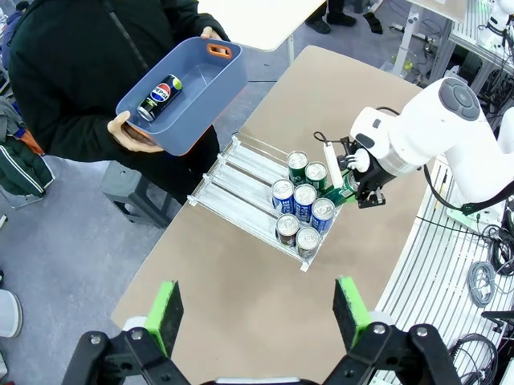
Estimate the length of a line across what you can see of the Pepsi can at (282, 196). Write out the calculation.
Actual size ≈ 4.5 cm
Edges: (272, 196), (292, 196)
Size in pixels = 292 - 272 = 20 px
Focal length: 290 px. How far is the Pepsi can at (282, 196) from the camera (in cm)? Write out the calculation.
Distance = focal length * actual size / size in pixels = 290 * 4.5 / 20 = 65.2 cm
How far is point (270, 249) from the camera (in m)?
0.742
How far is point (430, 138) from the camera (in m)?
0.332
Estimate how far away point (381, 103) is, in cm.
87.9
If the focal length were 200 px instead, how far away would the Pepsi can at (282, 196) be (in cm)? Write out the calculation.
Distance = focal length * actual size / size in pixels = 200 * 4.5 / 20 = 45.0 cm
